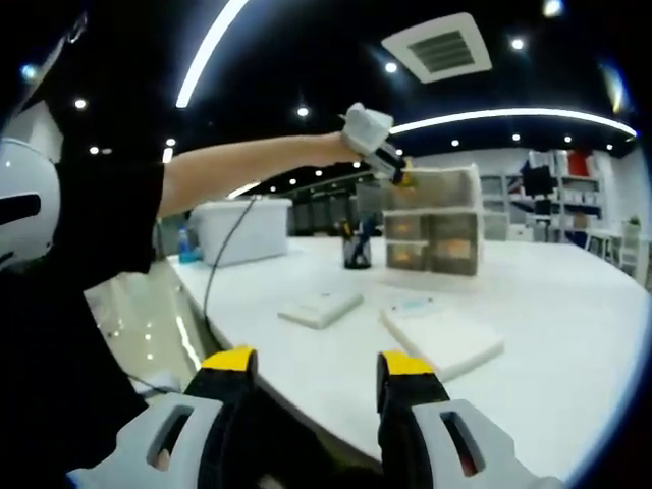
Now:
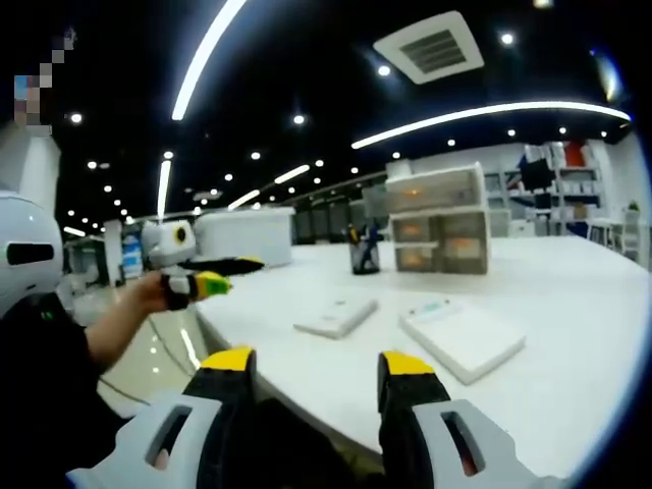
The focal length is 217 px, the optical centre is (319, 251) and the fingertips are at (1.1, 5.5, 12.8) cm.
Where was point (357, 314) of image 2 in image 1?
[340, 306]
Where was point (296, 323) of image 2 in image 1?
[281, 311]
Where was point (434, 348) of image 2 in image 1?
[411, 345]
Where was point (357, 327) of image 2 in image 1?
[338, 319]
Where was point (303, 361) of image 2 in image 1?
[283, 347]
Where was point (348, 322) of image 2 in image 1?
[330, 313]
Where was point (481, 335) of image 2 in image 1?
[459, 335]
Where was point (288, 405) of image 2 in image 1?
[272, 396]
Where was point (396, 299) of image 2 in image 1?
[381, 294]
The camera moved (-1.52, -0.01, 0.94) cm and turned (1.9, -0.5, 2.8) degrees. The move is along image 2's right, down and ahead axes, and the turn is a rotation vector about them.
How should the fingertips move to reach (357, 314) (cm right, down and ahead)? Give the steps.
In image 1: (340, 306)
Lens distortion: small
Corrected for the turn = (340, 306) rotated by (-1.9, 0.5, -2.8) degrees = (345, 313)
Disparity in x = 345 - 357 = -12 px
Pixels from centre = 345 - 319 = 26 px
Depth = (focal length × move right - pixels from centre × move ahead) / disparity = (217 × (-1.52) - 26 × 0.94) / (-12) = (-329.84 - 24.44) / (-12) = -354.28 / (-12) = 29.5 cm
Right of the camera ≈ 5.3 cm
Down from the camera ≈ 8.9 cm
Offset = (right, down, depth) - fingertips = (5.3, 8.9, 29.5) - (1.1, 5.5, 12.8) = (4.2, 3.4, 16.7) cm
Would closing now pinch that exact spot? no
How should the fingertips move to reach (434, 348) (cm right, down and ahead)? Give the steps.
In image 1: (411, 345)
Lens distortion: too large to triangulate
Depth by eye ≈ 17.0 cm
Right of the camera ≈ 10.9 cm
Down from the camera ≈ 9.3 cm
Offset = (right, down, depth) - fingertips = (10.9, 9.3, 17.0) - (1.1, 5.5, 12.8) = (9.8, 3.8, 4.2) cm
Would closing now pinch that exact spot? no
